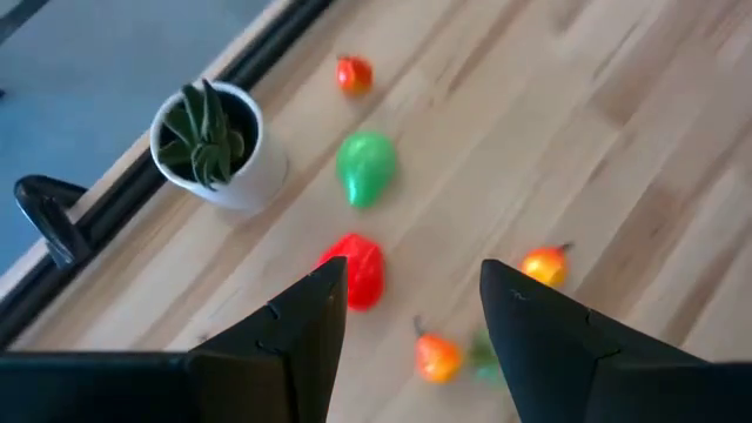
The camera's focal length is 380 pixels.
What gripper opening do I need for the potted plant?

0.097 metres

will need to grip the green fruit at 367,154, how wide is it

0.047 metres

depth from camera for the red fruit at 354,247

0.290 metres

